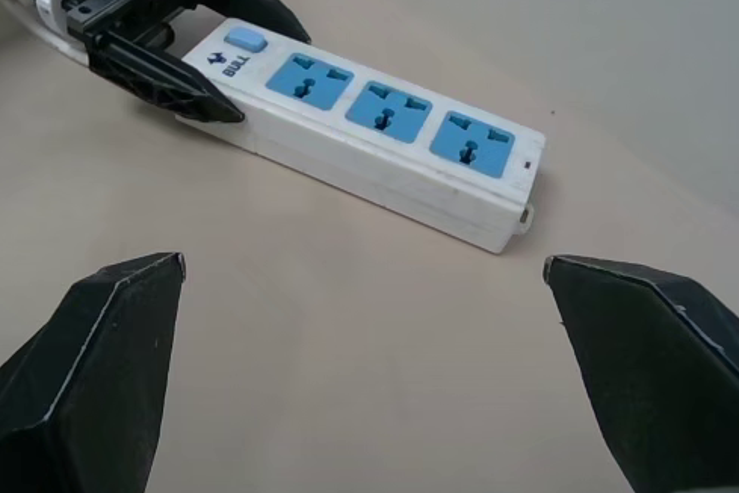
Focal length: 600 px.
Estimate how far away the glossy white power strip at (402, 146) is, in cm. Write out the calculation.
Actual span: about 17.3 cm
Edge pixels: (184, 59), (528, 197)
Apparent span = sqrt((528 - 184)^2 + (197 - 59)^2) = 371 px
Depth = focal length * actual span / apparent span = 600 * 17.3 / 371 = 28.0 cm
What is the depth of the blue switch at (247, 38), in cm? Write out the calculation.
Actual span: about 2.1 cm
Edge pixels: (229, 32), (267, 46)
Apparent span = sqrt((267 - 229)^2 + (46 - 32)^2) = 40 px
Depth = focal length * actual span / apparent span = 600 * 2.1 / 40 = 31.5 cm
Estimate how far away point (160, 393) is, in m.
0.091
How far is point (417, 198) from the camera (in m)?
0.272
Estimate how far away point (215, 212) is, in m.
0.273
